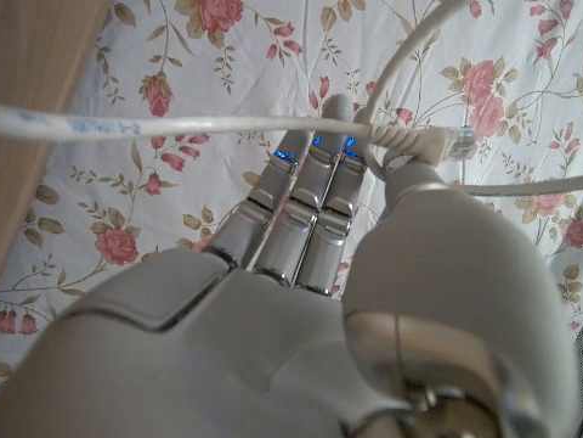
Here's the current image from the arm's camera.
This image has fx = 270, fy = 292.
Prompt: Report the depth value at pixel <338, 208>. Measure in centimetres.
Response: Maybe 11.6 centimetres.

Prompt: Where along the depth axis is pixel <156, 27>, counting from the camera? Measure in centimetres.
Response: Roughly 33.1 centimetres.

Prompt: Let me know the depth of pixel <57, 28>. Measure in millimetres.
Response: Pixel <57, 28> sits about 270 millimetres away.

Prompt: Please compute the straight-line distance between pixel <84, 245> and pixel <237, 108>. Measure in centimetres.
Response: It comes to 24.8 centimetres.

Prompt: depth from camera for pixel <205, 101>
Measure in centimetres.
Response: Its depth is about 34.7 centimetres.

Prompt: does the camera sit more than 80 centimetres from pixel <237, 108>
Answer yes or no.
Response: no

